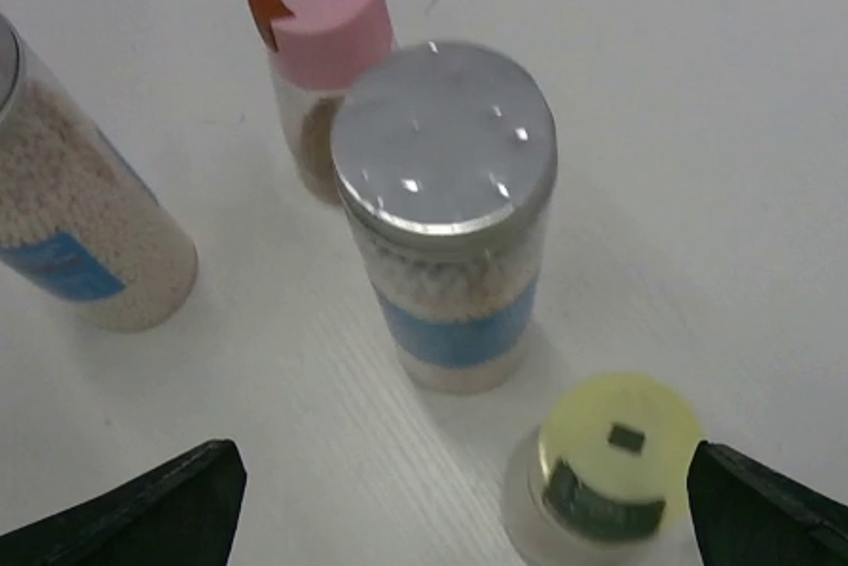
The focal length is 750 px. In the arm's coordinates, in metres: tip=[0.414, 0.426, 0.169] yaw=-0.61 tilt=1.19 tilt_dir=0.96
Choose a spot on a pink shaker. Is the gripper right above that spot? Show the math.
Pink shaker: pixel (319, 42)
Going straight down, the gripper lands at: (472, 535)
Offset right in the picture ≈ -0.048 m
Offset up in the picture ≈ 0.153 m
Picture right, in the arm's axes = (cos(yaw), sin(yaw)) = (cos(-0.61), sin(-0.61)) = (0.820, -0.573)
Picture up, in the arm's axes = (-sin(yaw), cos(yaw)) = (0.573, 0.820)
Move = offset right × picture right + offset up × picture up = -0.048 × (0.820, -0.573) + 0.153 × (0.573, 0.820) = (0.048, 0.153) m
Target = tip + move = (0.414, 0.426) + (0.048, 0.153) = (0.462, 0.579) m
Distance to move = √(0.048² + 0.153²) = 0.160 m
Lined up (within 0.02 m)? 0.160 ≥ 0.02, so no
